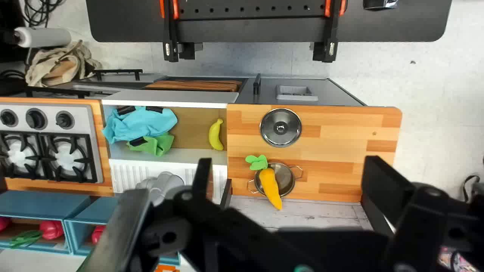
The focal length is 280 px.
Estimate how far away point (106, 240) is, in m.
0.09
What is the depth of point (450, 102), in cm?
108.0
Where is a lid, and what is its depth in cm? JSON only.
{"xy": [281, 127], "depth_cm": 64.6}
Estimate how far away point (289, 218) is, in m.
0.64
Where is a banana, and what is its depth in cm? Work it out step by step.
Pixel: (215, 135)
Endpoints: (215, 121), (216, 149)
Size in the image = sqrt((216 - 215)^2 + (149 - 121)^2) = 28 px
Actual size ≈ 8.1 cm
Depth = focal length * actual size / size in the image = 280 * 8.1 / 28 = 81.0 cm
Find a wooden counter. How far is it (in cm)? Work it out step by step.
Pixel: (332, 147)
Endpoints: (227, 152), (395, 155)
Size in the image = sqrt((395 - 227)^2 + (155 - 152)^2) = 168 px
Actual size ≈ 39.3 cm
Depth = focal length * actual size / size in the image = 280 * 39.3 / 168 = 65.5 cm
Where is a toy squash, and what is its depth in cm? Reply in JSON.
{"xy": [270, 185], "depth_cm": 65.0}
